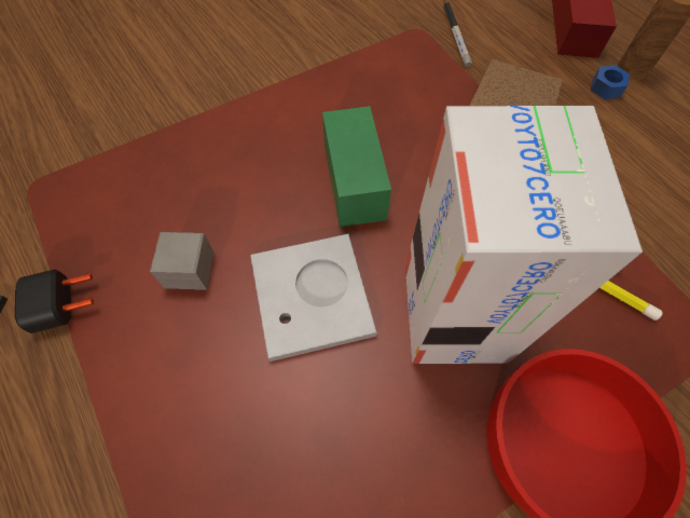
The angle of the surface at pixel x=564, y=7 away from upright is 0°.
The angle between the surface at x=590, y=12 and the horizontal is 0°.
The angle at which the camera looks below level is 63°.
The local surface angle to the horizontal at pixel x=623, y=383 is 87°.
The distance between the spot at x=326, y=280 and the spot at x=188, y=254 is 9.4 centimetres.
